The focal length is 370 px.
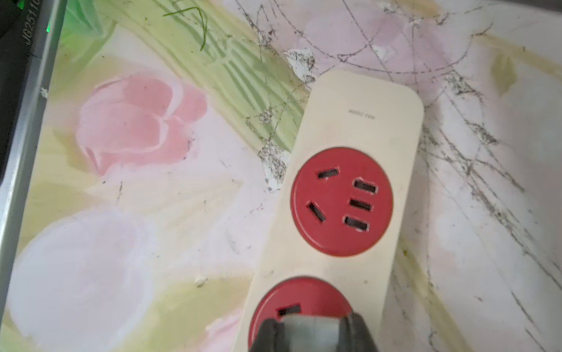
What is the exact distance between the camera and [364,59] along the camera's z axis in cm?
17.8

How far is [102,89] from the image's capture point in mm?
200

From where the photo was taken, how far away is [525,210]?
0.500ft

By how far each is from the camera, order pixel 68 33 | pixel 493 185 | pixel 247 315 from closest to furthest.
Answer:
pixel 247 315 → pixel 493 185 → pixel 68 33

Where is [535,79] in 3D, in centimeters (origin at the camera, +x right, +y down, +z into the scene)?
(11.9, -4.2, 16.1)

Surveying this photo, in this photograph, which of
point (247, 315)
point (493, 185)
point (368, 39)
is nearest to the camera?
point (247, 315)

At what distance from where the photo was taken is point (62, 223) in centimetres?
18.7

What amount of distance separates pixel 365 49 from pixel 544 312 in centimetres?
12.8

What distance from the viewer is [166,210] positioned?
180 mm

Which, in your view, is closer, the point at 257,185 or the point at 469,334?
the point at 469,334

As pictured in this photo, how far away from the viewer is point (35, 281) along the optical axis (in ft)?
0.603

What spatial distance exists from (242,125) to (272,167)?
0.083ft

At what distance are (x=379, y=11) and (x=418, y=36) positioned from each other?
0.93 inches

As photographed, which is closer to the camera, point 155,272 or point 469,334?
point 469,334

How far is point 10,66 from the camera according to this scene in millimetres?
202

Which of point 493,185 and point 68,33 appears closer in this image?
point 493,185

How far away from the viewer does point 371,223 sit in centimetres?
13.3

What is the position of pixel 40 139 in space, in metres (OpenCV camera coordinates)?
(-0.122, -0.019, 0.199)

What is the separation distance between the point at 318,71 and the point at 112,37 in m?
0.117

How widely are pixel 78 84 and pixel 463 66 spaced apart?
0.653ft

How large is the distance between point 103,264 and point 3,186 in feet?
0.223

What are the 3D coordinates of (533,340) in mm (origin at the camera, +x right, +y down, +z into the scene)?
(96, 57, 144)

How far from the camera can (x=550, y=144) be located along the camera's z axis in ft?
0.509
